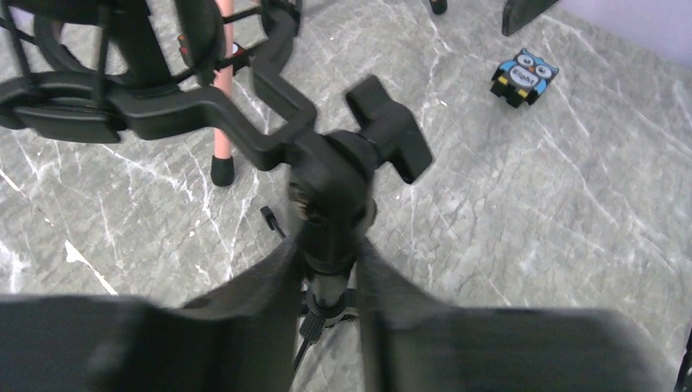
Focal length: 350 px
The separation between the fingertips and the stem at (330,245) measures 3.7 cm.
